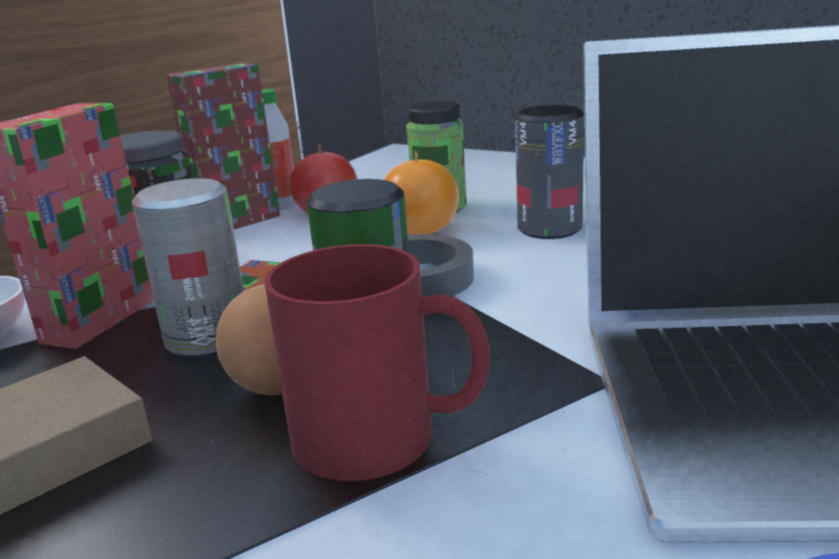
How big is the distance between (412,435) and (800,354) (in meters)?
0.260

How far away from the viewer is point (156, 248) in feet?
1.738

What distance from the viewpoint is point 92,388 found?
46.8 centimetres

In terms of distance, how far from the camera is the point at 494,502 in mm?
395

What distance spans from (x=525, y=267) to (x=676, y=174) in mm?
193

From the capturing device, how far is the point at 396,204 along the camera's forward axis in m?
0.495

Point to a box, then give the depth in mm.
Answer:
[228, 136], 819 mm

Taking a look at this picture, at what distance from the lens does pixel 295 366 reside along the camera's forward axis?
39.9 cm

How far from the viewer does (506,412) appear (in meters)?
0.468

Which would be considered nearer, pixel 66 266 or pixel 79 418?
pixel 79 418

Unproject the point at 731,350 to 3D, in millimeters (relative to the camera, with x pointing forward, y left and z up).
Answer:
(499, -206, -47)

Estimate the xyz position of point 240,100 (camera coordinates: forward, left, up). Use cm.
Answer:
(81.8, 19.3, 19.4)

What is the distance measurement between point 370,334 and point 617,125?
0.252 m

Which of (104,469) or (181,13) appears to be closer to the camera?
(104,469)

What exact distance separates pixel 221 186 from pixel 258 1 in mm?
764

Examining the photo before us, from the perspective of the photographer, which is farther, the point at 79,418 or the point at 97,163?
the point at 97,163

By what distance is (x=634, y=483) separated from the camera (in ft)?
1.304

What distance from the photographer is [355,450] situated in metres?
0.409
